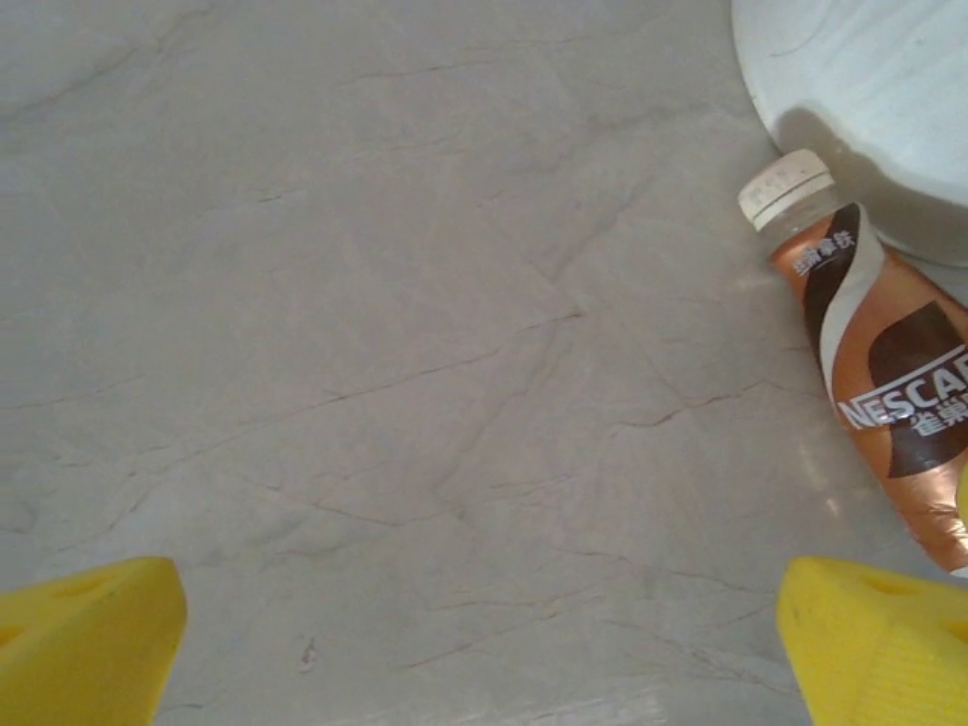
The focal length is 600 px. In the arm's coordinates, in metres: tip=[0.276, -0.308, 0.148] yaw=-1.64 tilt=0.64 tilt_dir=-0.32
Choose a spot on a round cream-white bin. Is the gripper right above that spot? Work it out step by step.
Round cream-white bin: at (858, 82)
Spot straight below the gripper: (414, 518)
Error right in the image: about 0.150 m
Error up in the image: about 0.152 m
Image right, in the arm's axes = (cos(yaw), sin(yaw)) = (cos(-1.64), sin(-1.64)) = (-0.069, -0.998)
Image up, in the arm's axes = (-sin(yaw), cos(yaw)) = (0.998, -0.069)
Move = error right * image right + error up * image up = 0.150 * (-0.069, -0.998) + 0.152 * (0.998, -0.069) = (0.141, -0.160) m
Target = tip + move = (0.276, -0.308) + (0.141, -0.160) = (0.417, -0.468) m
Length of the move = sqrt(0.141^2 + (-0.160)^2) = 0.213 m
Lined up (within 0.02 m)? 0.213 >= 0.02, so no
